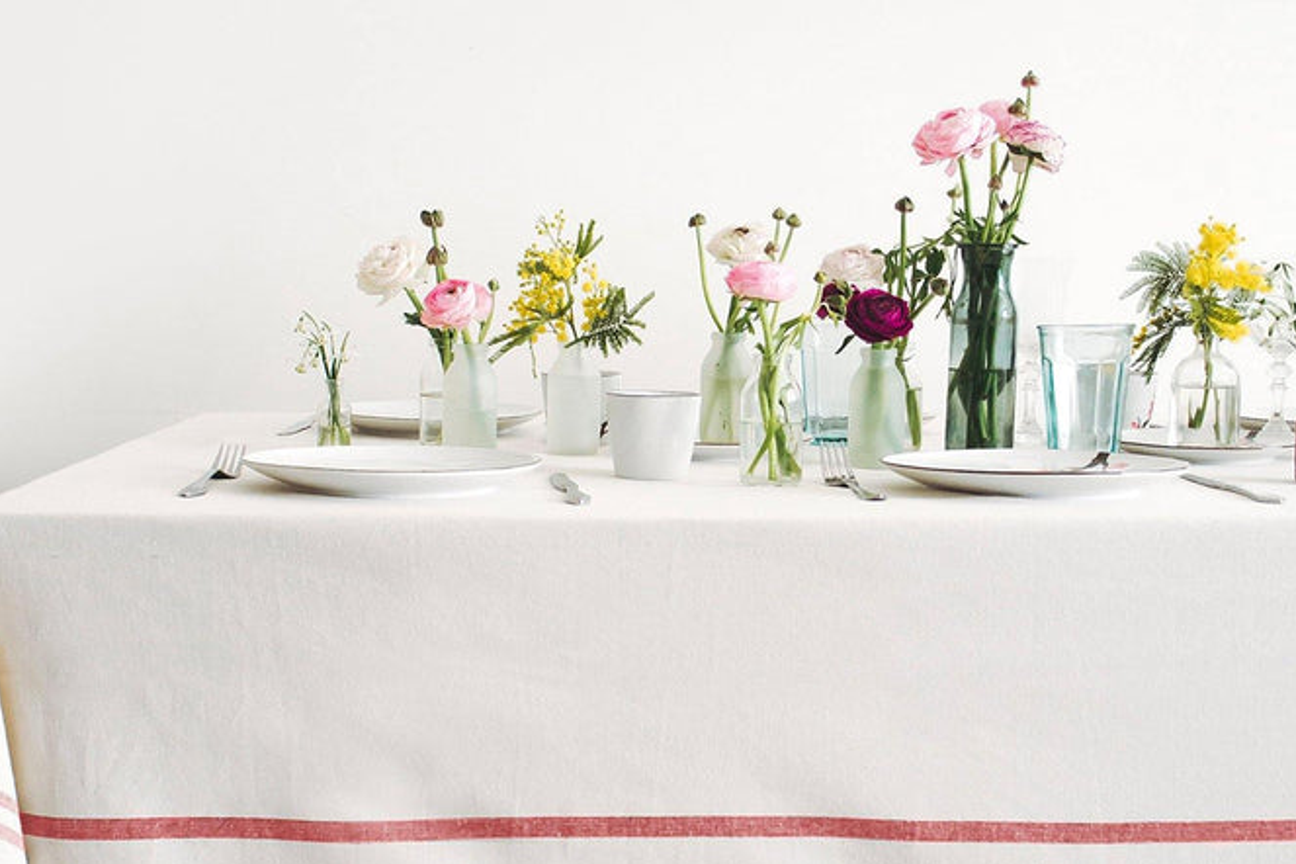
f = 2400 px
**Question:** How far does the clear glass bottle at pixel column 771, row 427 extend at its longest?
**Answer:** 0.11 meters

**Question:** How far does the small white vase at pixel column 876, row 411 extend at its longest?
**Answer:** 0.11 meters

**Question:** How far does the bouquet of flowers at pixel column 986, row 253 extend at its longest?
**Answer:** 0.32 meters

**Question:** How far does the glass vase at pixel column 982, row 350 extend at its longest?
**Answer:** 0.19 meters

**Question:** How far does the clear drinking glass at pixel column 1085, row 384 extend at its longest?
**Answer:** 0.11 meters

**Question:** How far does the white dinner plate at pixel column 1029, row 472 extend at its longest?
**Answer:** 0.24 meters

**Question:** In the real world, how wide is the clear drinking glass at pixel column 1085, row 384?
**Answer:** 0.08 meters

